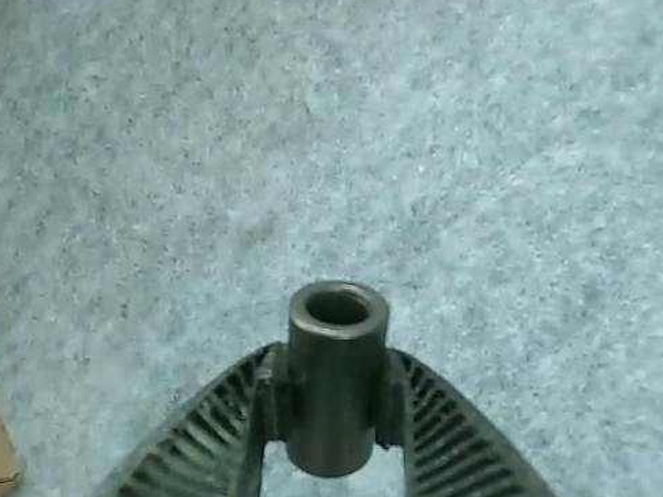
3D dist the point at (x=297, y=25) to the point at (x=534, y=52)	8.0 centimeters
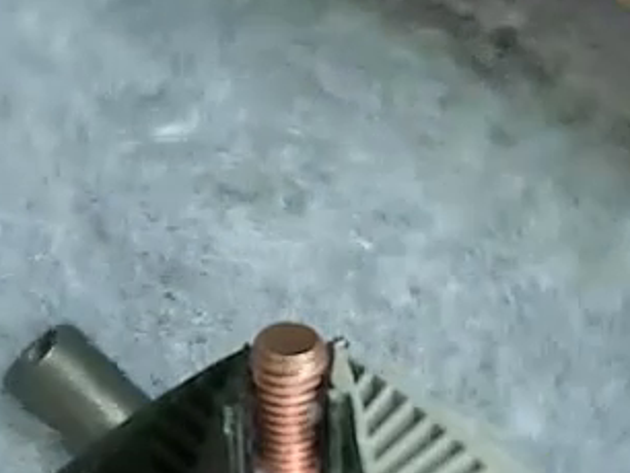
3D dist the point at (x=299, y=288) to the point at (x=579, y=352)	6.4 centimeters
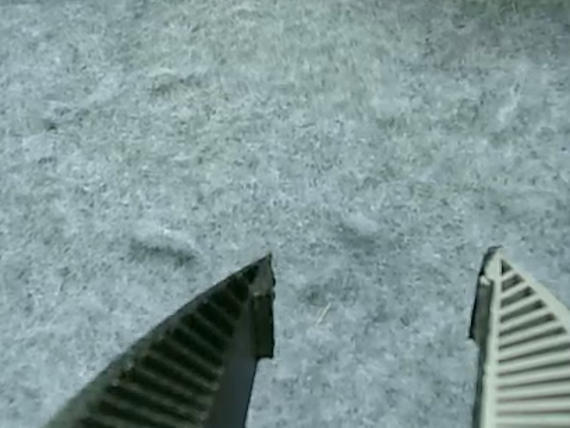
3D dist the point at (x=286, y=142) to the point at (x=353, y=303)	4.5 centimeters
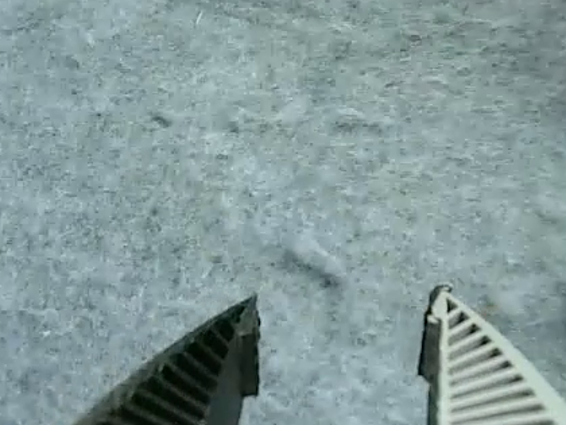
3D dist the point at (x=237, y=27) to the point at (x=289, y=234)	7.7 centimeters
